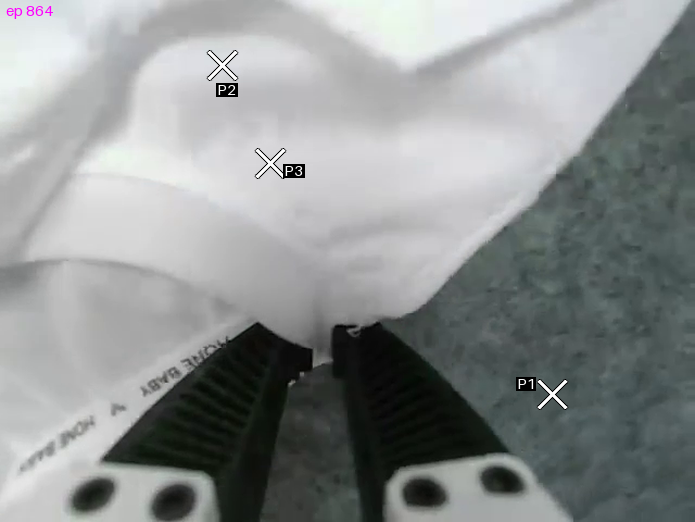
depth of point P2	0.09 m.
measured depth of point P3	0.10 m.
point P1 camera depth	0.13 m.
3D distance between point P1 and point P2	0.11 m.
